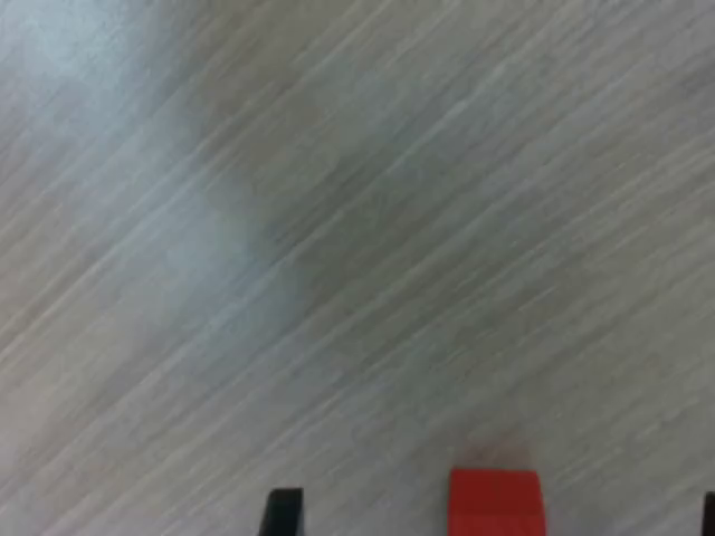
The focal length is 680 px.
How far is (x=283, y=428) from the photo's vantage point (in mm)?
213

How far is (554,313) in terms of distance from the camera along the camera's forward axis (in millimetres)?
194

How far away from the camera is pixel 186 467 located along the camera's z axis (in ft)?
0.725

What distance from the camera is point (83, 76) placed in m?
0.204

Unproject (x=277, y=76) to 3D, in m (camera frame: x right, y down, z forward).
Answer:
(-0.022, -0.055, 0.195)

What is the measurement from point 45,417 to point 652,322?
0.624 feet

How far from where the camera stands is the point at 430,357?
202mm

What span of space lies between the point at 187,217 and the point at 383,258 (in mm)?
61

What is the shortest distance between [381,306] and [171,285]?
0.065 meters

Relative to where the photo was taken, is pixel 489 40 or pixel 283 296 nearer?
pixel 489 40

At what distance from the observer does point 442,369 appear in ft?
0.661

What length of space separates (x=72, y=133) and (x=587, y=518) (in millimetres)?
191

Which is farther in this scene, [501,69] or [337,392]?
[337,392]

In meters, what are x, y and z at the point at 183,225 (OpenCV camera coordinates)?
(-0.052, -0.014, 0.207)

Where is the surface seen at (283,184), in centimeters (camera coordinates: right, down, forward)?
(-2.1, -2.5, 20.0)

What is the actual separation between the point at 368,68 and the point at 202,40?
0.048 m

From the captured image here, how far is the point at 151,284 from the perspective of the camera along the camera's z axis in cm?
21.2

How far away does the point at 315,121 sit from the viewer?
0.640ft

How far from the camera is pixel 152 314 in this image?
213 mm

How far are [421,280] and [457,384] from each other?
1.29 inches

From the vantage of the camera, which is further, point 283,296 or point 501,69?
point 283,296
